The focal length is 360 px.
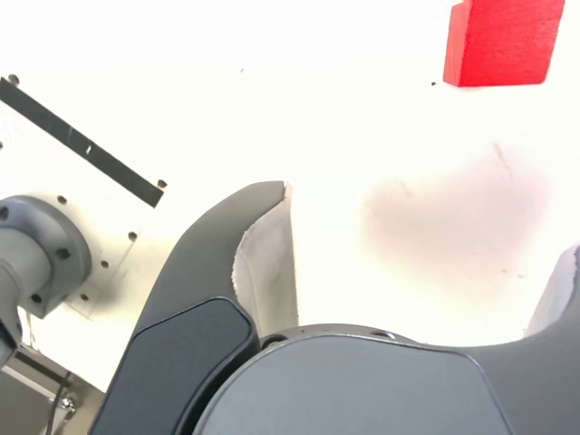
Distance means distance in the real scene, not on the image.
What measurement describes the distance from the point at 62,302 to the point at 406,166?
355 mm

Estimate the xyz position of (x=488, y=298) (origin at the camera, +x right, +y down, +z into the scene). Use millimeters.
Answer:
(160, 64, 278)

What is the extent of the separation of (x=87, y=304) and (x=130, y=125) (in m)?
0.21

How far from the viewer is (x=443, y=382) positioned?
0.05 m

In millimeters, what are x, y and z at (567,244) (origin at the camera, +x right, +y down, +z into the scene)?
(198, 18, 247)

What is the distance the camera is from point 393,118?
0.762ft

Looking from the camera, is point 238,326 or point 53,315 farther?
point 53,315

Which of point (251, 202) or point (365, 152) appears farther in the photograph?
point (365, 152)

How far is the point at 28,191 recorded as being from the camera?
0.32 meters

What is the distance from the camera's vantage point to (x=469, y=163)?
0.24 m

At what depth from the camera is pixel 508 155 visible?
229mm

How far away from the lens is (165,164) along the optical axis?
11.03 inches

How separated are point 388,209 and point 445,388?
218mm

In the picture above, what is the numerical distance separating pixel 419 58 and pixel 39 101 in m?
0.28

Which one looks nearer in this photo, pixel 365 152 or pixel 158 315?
pixel 158 315

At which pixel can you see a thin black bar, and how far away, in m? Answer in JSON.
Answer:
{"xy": [82, 144], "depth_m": 0.286}

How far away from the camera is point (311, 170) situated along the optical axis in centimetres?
25.9

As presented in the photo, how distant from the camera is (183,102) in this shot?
0.26m
